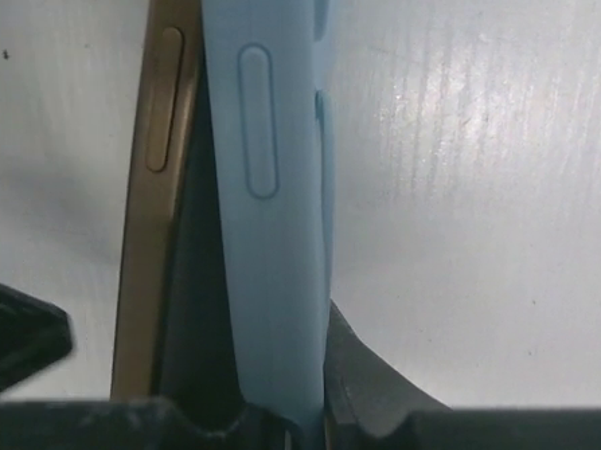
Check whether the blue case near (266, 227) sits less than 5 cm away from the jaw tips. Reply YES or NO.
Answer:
NO
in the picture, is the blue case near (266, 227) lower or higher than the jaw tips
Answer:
higher
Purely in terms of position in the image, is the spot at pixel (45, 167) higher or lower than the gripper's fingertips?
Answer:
higher
